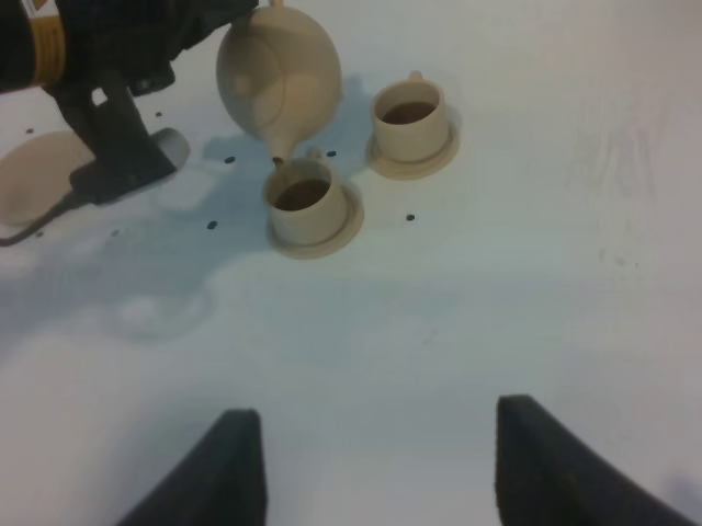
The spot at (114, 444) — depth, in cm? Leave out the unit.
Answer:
40.3
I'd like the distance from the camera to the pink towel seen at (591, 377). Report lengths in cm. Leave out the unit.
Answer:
not visible
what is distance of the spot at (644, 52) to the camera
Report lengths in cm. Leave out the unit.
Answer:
51.0
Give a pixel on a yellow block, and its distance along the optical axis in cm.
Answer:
no yellow block in view
